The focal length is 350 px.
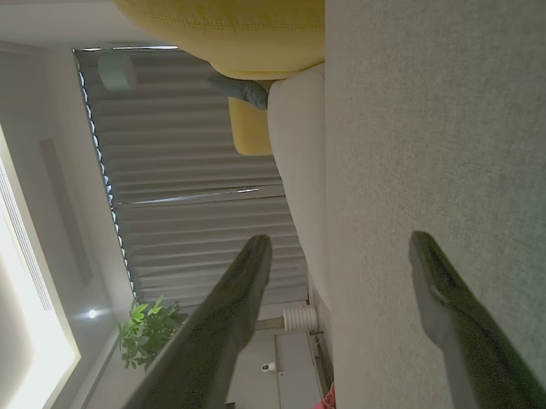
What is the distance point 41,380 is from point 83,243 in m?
1.374

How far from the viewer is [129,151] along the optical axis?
398.1cm

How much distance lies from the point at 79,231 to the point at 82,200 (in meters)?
0.335

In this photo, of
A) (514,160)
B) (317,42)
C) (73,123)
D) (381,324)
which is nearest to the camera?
(514,160)

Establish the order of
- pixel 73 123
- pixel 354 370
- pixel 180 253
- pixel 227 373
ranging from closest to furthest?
1. pixel 227 373
2. pixel 354 370
3. pixel 73 123
4. pixel 180 253

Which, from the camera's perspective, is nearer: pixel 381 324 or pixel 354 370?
pixel 381 324

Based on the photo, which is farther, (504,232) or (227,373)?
(504,232)

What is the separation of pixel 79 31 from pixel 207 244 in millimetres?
2440

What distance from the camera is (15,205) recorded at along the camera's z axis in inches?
118.64

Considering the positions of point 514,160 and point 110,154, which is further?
point 110,154

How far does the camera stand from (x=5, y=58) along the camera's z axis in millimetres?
3133

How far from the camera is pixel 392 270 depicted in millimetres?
203

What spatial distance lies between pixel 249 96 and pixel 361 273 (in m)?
2.383

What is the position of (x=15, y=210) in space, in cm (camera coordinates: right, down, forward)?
(-197.6, 5.1, 300.4)

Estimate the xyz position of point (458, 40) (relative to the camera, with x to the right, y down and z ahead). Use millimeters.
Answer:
(71, -64, 124)

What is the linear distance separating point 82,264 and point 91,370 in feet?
3.519

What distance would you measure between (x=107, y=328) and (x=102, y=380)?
690 millimetres

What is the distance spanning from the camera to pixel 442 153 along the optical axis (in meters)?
0.142

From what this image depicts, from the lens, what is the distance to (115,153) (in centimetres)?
398.7

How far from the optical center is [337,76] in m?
0.304

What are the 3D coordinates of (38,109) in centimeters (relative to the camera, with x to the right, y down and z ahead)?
(-211.0, -85.8, 352.6)

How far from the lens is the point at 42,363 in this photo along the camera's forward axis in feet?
10.534

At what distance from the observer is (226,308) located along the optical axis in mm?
84
